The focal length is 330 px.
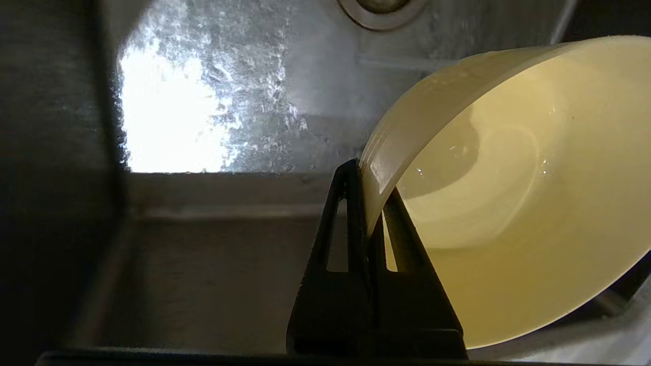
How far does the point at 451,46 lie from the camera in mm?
371

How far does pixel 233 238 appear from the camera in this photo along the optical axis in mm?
335

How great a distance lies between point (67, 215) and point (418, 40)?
13.77 inches

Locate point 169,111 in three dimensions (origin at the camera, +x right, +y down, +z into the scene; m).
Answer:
(-0.148, -0.070, 0.311)

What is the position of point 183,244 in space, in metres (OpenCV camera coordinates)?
(-0.136, 0.055, 0.313)

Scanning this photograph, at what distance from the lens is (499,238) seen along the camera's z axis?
0.535 feet

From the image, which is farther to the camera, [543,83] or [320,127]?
[320,127]

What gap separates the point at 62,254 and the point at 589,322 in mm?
454

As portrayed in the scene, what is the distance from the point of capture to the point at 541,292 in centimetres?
14.2

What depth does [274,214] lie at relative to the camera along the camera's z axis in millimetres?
380

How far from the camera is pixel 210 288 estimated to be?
0.273 meters

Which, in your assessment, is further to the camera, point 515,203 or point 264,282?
point 264,282

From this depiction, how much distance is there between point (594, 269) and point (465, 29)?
31.4cm

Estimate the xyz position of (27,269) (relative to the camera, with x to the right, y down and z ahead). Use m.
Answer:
(-0.163, 0.045, 0.179)

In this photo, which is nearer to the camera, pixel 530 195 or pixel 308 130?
pixel 530 195

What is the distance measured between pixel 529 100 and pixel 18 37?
0.243 metres

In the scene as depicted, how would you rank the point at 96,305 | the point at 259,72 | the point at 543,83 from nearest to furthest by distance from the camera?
the point at 543,83, the point at 96,305, the point at 259,72

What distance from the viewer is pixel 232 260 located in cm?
30.9

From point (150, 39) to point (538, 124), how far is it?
0.966 feet

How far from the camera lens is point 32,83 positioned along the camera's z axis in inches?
7.04

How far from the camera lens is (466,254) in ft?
0.540

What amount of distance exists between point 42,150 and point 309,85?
0.225 metres

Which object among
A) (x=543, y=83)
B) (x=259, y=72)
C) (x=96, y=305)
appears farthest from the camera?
(x=259, y=72)
